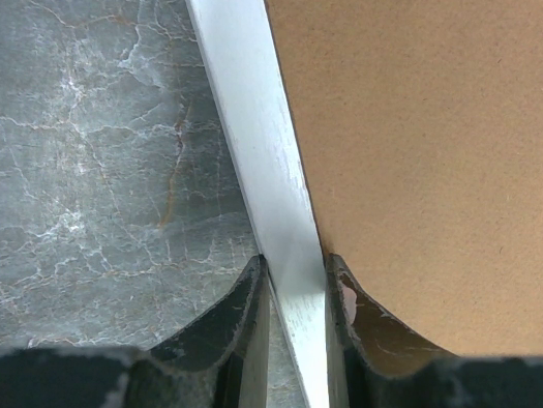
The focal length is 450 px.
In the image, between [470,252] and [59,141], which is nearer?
[59,141]

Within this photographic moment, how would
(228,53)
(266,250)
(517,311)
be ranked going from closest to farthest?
(228,53)
(266,250)
(517,311)

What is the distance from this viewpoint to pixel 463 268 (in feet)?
0.55

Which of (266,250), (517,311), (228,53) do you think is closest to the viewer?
(228,53)

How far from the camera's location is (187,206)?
0.15 meters

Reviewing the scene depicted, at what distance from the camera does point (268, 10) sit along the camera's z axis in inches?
4.98

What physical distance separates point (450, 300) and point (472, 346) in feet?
0.09

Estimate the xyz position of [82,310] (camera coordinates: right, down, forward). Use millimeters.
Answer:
(-66, 37, 160)

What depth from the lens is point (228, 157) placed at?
151 millimetres

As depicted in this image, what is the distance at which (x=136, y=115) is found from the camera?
0.14 m

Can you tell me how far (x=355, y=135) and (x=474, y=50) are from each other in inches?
1.82

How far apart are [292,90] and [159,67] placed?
1.59 inches

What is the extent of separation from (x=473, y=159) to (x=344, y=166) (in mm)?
47

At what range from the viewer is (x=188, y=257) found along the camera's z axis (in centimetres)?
16.1

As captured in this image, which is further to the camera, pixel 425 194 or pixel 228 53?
pixel 425 194

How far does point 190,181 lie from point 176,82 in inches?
1.27

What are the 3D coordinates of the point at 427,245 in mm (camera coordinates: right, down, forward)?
(58, 15, 161)

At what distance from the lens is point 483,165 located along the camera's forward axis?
0.15 m

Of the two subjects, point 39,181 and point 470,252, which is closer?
point 39,181

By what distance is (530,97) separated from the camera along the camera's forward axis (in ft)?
0.48

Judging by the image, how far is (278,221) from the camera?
14.4 centimetres

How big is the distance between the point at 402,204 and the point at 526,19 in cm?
7.1

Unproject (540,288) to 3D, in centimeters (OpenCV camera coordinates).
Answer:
(11.2, 3.5, 17.7)
